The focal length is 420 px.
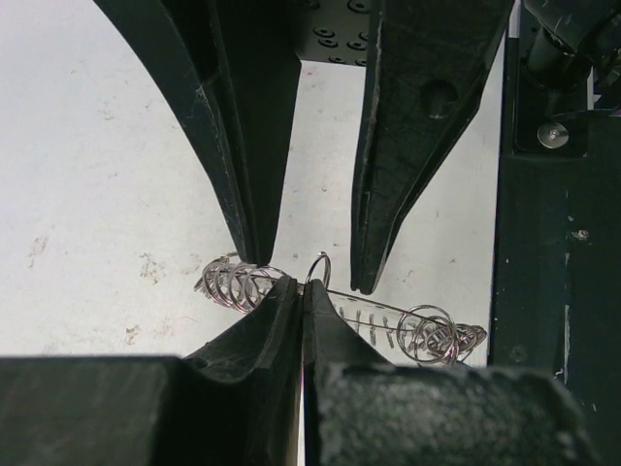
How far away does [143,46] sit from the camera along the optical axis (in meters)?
0.10

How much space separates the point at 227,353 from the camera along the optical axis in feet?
0.26

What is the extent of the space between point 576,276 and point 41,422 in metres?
0.45

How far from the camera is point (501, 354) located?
0.38m

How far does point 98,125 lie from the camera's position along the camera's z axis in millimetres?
521

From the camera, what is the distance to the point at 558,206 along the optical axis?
40.7 cm

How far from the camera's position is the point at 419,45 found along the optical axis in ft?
0.26

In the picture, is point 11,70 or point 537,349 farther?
point 11,70

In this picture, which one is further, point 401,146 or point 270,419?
point 401,146

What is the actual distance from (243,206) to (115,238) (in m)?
0.39

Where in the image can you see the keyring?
(364, 313)

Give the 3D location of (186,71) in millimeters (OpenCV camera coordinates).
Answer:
(-29, -38, 100)

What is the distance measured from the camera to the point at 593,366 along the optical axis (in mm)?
362

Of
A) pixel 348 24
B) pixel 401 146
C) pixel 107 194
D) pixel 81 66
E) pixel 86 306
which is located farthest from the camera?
pixel 81 66

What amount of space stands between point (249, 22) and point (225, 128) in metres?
0.03

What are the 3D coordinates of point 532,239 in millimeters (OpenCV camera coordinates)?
(215, 6, 402)

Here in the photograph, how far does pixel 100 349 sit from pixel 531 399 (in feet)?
1.58

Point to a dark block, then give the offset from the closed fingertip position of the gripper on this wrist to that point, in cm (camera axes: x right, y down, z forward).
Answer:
(568, 291), offset (24.2, 3.6, 23.3)

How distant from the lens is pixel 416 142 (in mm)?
97
